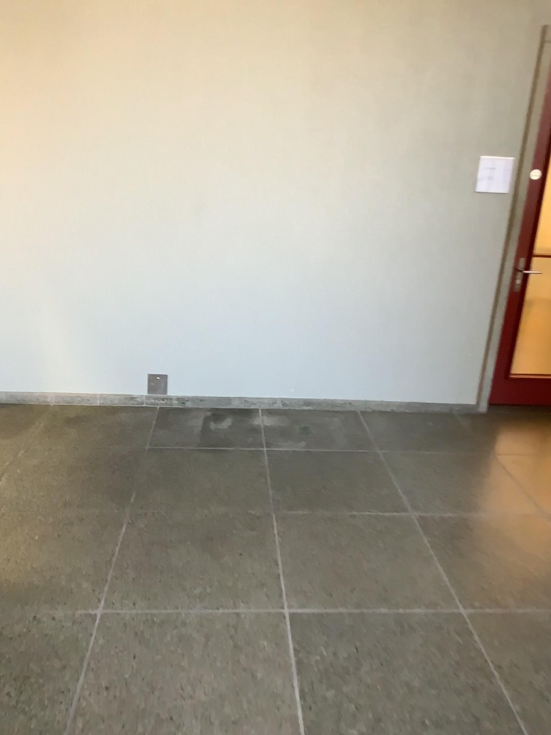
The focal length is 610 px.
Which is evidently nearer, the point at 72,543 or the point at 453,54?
the point at 72,543

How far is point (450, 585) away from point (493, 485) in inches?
38.2

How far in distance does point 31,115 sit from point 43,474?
2066 millimetres

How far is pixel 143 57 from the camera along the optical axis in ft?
11.5

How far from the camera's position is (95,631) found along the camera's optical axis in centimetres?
212

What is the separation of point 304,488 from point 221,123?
86.1 inches

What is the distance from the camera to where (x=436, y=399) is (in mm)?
4316

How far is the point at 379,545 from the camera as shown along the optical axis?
8.95ft

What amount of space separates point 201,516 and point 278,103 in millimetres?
2424

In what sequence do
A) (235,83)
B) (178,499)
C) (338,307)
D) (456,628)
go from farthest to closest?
(338,307) → (235,83) → (178,499) → (456,628)

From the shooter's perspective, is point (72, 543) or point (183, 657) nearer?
point (183, 657)

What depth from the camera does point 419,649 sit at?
2.15 metres

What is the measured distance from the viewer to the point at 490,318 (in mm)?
4137

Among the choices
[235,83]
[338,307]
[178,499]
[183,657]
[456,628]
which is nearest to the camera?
[183,657]

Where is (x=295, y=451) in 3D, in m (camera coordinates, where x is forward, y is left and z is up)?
(3.60, -0.13, -0.54)

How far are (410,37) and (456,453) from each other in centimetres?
248

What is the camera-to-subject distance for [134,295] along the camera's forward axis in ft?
12.9

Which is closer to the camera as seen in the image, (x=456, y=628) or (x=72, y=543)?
(x=456, y=628)

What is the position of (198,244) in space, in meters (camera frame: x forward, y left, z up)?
(3.86, 0.48, 0.73)

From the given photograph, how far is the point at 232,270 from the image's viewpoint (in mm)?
3924

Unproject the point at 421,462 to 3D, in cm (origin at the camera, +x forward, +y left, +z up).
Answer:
(354, -86, -60)

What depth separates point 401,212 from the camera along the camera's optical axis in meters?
3.89

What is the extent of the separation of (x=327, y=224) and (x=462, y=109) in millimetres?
1061
